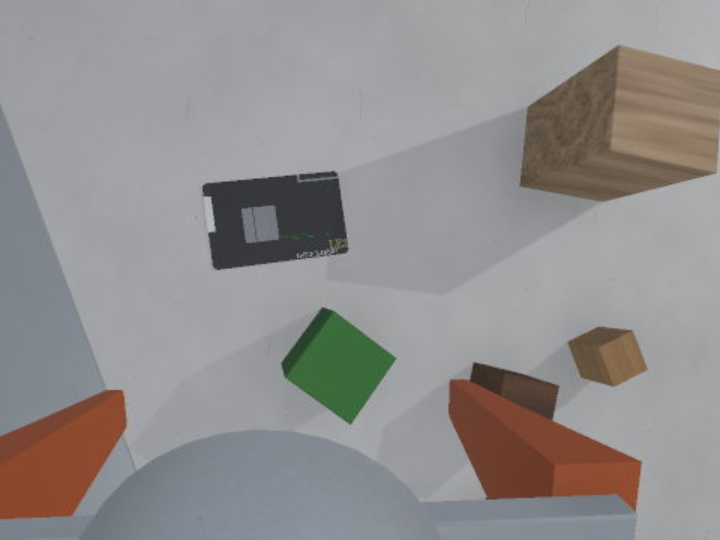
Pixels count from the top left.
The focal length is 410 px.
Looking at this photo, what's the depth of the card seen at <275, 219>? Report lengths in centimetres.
25.5cm
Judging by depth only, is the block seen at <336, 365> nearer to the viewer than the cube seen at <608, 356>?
yes
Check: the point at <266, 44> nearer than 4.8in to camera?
no
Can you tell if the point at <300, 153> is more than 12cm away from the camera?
yes
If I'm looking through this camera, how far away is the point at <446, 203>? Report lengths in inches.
11.2in
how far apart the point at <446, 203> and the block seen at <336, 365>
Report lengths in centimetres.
13.7cm
